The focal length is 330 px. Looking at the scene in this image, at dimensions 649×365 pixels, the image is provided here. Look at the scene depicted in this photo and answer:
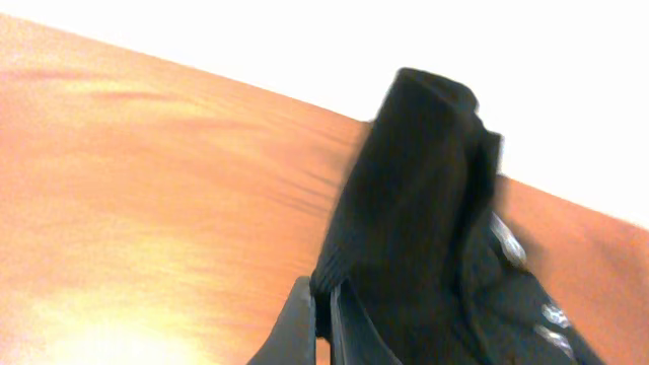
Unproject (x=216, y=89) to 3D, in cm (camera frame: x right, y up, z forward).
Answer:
(-14.4, 12.5, 45.0)

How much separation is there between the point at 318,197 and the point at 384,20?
0.699 ft

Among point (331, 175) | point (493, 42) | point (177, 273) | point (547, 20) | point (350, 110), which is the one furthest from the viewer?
point (350, 110)

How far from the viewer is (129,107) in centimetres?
41.3

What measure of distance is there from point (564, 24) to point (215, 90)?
1.298 feet

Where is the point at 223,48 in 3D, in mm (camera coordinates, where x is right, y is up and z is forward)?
(-128, 173, 427)

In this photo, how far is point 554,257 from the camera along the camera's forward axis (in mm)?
452

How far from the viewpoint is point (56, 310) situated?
12.31 inches

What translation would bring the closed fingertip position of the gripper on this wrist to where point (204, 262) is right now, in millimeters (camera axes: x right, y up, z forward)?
(-128, -53, 263)

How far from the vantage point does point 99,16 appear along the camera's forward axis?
43.3cm

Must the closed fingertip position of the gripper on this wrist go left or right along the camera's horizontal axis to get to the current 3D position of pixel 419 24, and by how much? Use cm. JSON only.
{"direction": "right", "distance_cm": 9.9}

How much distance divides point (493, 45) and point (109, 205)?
1.444 ft

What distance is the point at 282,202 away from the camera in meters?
0.404

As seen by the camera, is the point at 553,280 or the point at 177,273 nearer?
the point at 177,273

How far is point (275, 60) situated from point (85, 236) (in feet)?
0.973

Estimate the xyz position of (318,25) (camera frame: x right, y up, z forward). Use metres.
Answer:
(-0.003, 0.171, 0.362)

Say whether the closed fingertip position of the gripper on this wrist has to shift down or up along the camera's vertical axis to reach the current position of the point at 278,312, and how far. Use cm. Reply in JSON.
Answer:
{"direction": "down", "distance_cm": 10.7}

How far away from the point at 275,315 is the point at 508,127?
0.363 meters

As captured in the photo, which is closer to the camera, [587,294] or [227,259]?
[227,259]

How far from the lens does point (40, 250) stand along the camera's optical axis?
13.00 inches

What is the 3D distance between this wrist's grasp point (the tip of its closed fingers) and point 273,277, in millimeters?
286

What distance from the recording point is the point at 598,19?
281mm

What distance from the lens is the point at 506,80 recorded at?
0.358m

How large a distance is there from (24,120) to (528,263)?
65.4 cm

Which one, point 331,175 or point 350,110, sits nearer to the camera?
point 331,175

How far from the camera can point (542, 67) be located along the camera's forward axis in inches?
13.13

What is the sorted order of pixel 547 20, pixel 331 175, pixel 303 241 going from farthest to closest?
pixel 331 175
pixel 303 241
pixel 547 20
